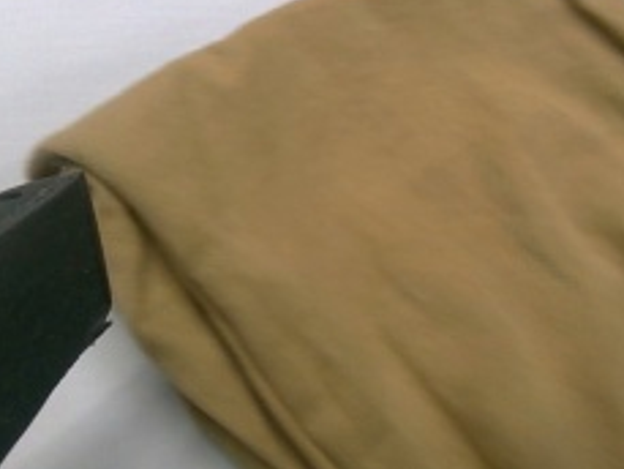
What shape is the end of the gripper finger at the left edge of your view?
Blocky, with angular edges

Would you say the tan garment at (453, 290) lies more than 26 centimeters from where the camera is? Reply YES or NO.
NO.

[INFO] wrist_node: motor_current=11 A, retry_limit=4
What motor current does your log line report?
11 A

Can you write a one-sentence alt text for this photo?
A dark gripper finger touches the edge of a wrinkled piece of tan fabric on a pale surface.

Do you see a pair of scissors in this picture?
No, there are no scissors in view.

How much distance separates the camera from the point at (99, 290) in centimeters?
I'd say 8.7 centimeters.

